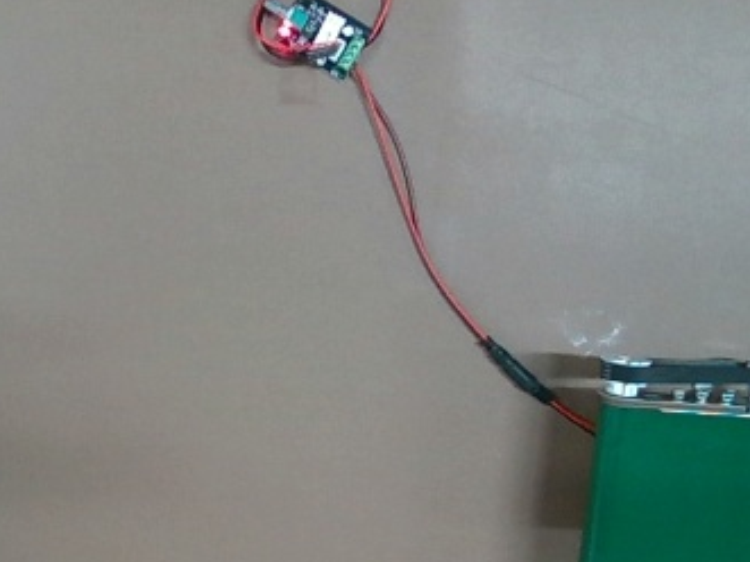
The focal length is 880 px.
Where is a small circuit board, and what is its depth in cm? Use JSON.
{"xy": [334, 39], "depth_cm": 52.5}
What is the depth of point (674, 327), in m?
0.565
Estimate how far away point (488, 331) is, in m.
0.564
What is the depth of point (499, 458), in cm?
57.7
